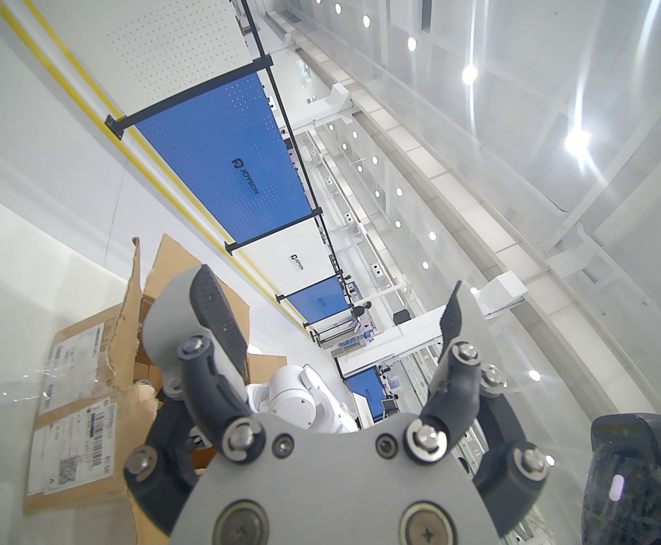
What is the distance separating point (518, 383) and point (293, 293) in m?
6.576

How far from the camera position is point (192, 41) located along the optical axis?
1.392 m

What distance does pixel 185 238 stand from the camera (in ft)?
6.586

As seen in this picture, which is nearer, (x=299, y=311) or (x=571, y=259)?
(x=299, y=311)

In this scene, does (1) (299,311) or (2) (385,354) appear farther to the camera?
(2) (385,354)

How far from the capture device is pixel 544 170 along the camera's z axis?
17.650 ft

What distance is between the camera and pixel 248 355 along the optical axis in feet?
1.945

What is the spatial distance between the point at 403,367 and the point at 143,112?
841.6 cm

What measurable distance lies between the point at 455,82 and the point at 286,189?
22.113 ft

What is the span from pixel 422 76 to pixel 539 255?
6.021 m

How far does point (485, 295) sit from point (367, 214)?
4698mm

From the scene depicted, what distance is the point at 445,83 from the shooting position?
21.264ft

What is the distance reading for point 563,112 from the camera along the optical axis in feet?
14.201

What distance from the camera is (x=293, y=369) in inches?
17.64

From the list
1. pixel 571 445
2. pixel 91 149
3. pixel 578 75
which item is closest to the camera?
pixel 91 149

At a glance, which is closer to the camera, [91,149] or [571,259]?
[91,149]

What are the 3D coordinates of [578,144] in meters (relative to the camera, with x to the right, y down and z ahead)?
(4.689, -2.514, 4.395)

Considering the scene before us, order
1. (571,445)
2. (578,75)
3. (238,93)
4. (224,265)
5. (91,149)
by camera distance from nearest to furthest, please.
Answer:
1. (91,149)
2. (238,93)
3. (224,265)
4. (578,75)
5. (571,445)

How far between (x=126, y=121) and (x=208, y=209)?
0.884 meters

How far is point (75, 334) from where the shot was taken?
336 mm

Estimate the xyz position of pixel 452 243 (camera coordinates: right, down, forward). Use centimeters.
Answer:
(367.9, -93.0, 787.3)

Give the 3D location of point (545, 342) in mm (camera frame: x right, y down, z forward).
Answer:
(5415, 1839, 6175)

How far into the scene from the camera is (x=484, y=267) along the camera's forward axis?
7335mm
